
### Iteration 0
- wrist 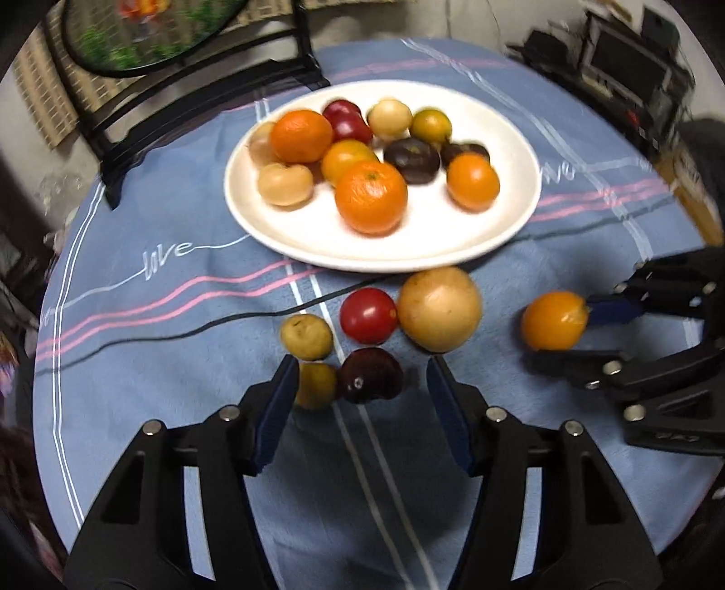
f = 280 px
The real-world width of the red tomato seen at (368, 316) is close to 31 mm.

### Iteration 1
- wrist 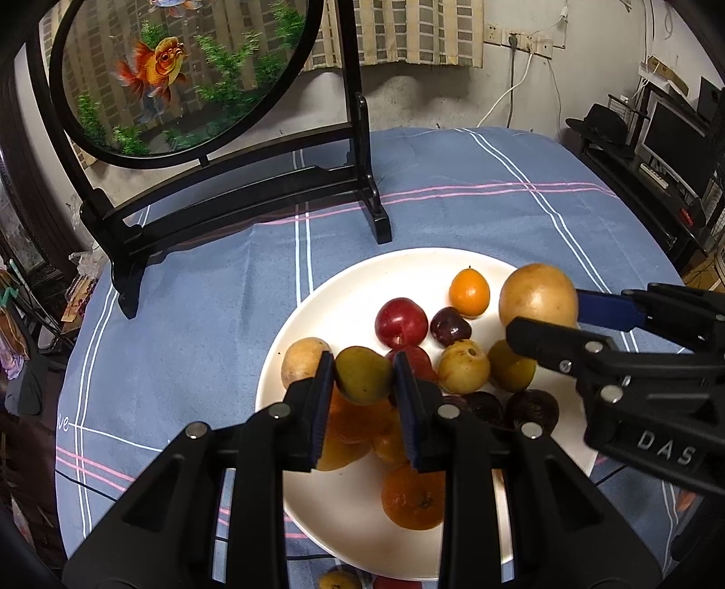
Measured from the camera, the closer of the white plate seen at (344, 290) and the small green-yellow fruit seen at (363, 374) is the small green-yellow fruit.
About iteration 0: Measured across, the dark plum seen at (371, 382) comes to 33 mm.
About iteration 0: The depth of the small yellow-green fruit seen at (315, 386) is 130 mm.
